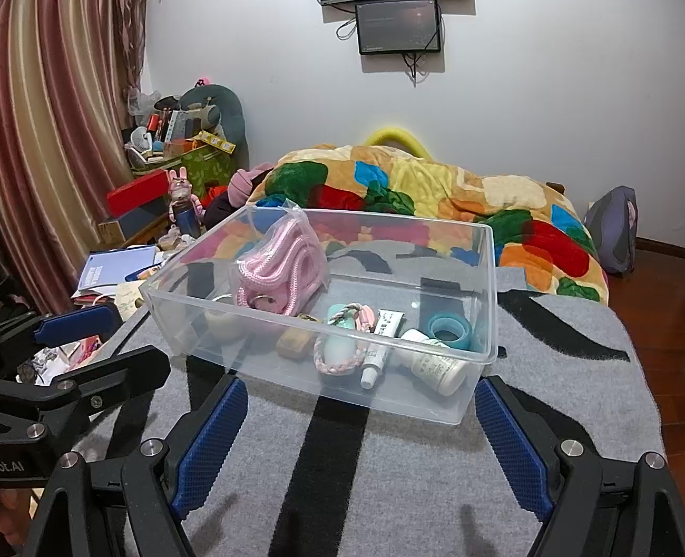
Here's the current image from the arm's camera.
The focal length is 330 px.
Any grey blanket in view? yep
